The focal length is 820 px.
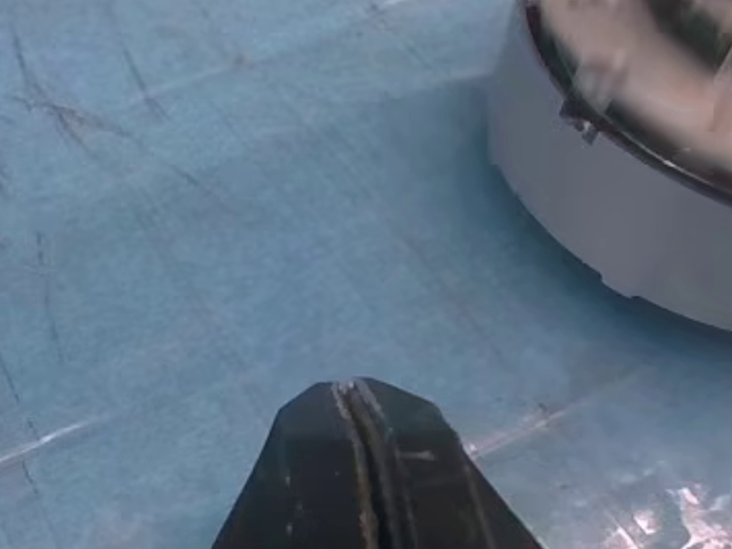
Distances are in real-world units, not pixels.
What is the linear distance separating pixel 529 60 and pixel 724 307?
5.1 centimetres

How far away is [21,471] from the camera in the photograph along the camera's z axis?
0.379ft

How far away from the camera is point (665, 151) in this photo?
0.127 metres

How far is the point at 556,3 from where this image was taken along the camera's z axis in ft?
0.461

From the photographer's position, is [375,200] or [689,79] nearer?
[689,79]

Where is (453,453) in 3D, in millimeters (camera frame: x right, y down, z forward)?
(8, 17, 77)

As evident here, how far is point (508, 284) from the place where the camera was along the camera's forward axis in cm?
15.2

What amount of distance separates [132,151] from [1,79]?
38mm

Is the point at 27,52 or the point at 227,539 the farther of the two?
the point at 27,52

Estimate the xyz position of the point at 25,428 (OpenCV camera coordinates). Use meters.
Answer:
(-0.053, 0.024, 0.120)

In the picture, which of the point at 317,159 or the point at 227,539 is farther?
the point at 317,159

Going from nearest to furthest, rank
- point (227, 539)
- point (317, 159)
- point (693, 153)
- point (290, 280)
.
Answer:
point (227, 539), point (693, 153), point (290, 280), point (317, 159)

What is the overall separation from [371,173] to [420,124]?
0.019 meters

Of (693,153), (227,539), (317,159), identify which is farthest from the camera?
(317,159)

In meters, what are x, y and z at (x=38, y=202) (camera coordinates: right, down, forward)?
(-0.063, -0.014, 0.150)

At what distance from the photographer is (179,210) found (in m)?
0.153

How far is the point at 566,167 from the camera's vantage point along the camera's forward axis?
0.457ft

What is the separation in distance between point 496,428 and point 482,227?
43 mm

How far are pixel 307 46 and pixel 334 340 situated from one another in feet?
0.272

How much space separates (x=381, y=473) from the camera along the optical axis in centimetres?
7.3

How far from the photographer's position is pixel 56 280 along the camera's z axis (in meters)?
0.139

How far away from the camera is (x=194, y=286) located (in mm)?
142

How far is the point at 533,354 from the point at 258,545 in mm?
89
